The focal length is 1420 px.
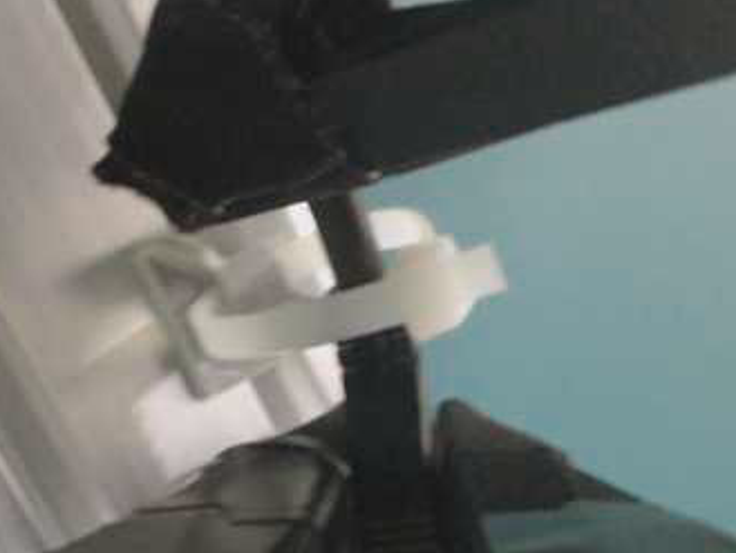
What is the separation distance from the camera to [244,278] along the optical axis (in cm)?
15.6

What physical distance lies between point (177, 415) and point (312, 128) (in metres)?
0.058

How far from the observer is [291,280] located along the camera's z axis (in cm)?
15.2

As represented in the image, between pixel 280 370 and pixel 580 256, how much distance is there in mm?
79

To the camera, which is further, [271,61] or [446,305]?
[446,305]

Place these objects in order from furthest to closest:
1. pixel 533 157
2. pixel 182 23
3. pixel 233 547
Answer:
pixel 533 157 > pixel 182 23 > pixel 233 547

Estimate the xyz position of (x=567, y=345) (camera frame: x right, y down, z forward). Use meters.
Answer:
(0.033, 0.011, 0.232)

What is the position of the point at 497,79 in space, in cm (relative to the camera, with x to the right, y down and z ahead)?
(0.9, -1.4, 10.2)

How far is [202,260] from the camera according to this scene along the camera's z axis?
161 millimetres

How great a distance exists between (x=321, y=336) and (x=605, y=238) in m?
0.097

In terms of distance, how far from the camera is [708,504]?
0.246 m

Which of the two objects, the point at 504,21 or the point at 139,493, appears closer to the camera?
the point at 504,21

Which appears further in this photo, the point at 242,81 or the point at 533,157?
the point at 533,157

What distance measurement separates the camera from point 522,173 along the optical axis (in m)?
0.231

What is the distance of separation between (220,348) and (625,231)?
114 mm

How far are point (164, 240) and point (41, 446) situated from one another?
27 millimetres

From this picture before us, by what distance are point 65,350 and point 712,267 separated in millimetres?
134

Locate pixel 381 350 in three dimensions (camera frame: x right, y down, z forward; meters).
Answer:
(0.001, 0.008, 0.149)

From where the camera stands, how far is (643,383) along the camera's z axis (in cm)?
24.0

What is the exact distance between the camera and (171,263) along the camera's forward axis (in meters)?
0.161

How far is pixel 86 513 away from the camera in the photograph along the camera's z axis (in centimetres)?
15.7

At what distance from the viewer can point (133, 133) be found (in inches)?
5.00

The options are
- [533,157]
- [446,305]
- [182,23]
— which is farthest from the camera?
[533,157]
